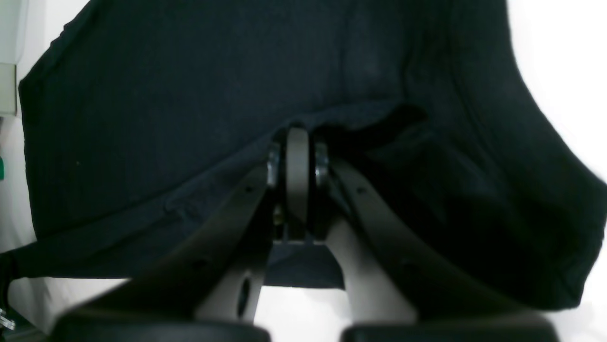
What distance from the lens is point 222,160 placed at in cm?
20.8

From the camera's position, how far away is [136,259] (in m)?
0.270

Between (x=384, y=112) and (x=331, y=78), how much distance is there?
0.043 m

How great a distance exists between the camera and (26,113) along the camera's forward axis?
449 mm

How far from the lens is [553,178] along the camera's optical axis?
0.111 metres

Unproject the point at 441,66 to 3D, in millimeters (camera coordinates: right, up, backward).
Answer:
(69, 53, -130)

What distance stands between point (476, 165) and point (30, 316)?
79.1cm

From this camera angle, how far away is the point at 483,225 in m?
0.124

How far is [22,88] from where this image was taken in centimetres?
45.7

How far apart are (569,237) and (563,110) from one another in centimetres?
5.7

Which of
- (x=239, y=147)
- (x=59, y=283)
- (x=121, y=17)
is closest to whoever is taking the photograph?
(x=239, y=147)

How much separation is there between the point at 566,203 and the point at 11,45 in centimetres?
82.1

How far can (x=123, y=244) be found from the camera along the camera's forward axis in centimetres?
27.7

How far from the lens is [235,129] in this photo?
0.658 ft

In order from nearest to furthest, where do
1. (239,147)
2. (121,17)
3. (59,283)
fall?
(239,147) < (121,17) < (59,283)

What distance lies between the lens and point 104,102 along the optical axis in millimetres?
314

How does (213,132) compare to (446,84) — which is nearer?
(446,84)

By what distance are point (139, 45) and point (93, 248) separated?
0.781 ft

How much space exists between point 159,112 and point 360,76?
0.208 m

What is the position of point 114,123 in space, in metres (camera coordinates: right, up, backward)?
(-0.224, 0.056, -0.305)

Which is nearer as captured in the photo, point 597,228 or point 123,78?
point 597,228

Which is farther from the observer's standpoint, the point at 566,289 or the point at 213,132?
the point at 213,132

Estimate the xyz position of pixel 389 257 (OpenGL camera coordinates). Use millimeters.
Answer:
(20, -20, -59)
